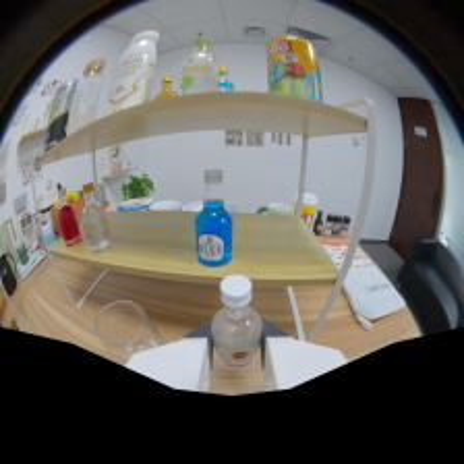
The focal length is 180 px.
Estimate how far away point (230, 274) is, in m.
0.18
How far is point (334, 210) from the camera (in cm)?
197.2
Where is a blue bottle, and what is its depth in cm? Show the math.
Pixel: (214, 224)
Endpoints: (214, 170), (214, 266)
Span in pixels = 266 − 170 = 96 px
Real span ≈ 9.7 cm
Depth = focal length × real span / span in pixels = 180 × 9.7 / 96 = 18.2 cm
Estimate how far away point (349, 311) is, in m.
0.30
